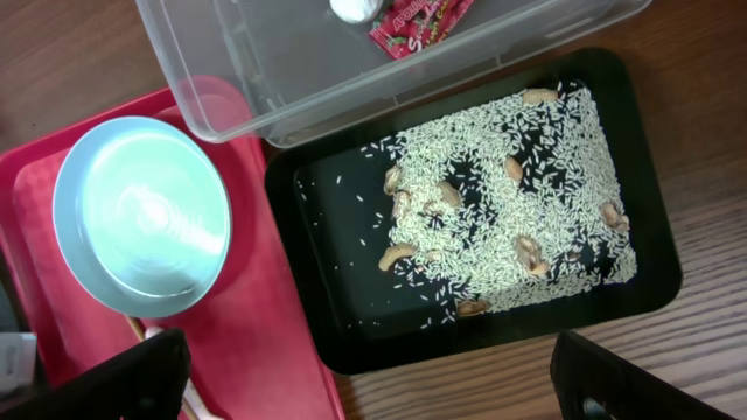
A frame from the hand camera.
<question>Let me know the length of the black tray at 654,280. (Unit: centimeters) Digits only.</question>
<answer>27.1</answer>
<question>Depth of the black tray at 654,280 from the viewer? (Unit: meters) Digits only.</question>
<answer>0.266</answer>
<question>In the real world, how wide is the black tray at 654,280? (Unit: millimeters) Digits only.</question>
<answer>191</answer>
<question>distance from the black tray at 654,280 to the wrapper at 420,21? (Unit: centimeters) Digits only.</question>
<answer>25.4</answer>
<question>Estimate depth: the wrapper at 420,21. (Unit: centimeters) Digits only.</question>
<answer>28.9</answer>
